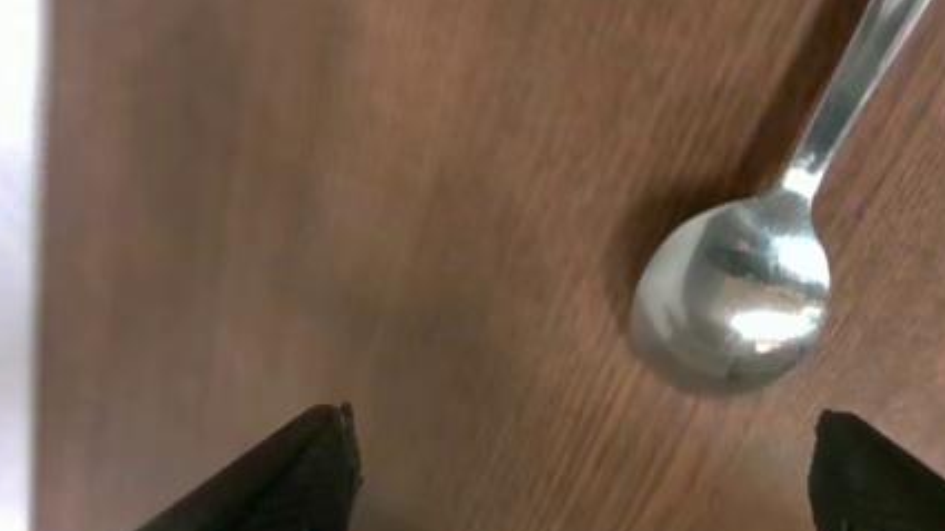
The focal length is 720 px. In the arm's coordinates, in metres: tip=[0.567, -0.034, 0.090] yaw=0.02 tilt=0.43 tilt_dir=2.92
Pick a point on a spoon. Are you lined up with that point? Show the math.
Spoon: at (732, 289)
Where the gripper would land: (713, 241)
Gap right in the picture ≈ 0.005 m
Gap up in the picture ≈ -0.012 m
Picture right, in the arm's axes = (cos(yaw), sin(yaw)) = (cos(0.02), sin(0.02)) = (1.000, 0.020)
Picture up, in the arm's axes = (-sin(yaw), cos(yaw)) = (-0.020, 1.000)
Move = gap right * picture right + gap up * picture up = 0.005 * (1.000, 0.020) + (-0.012) * (-0.020, 1.000) = (0.005, -0.012) m
Target = tip + move = (0.567, -0.034) + (0.005, -0.012) = (0.572, -0.046) m
Length of the move = sqrt(0.005^2 + (-0.012)^2) = 0.013 m
Lined up (within 0.02 m)? 0.013 < 0.02, so yes
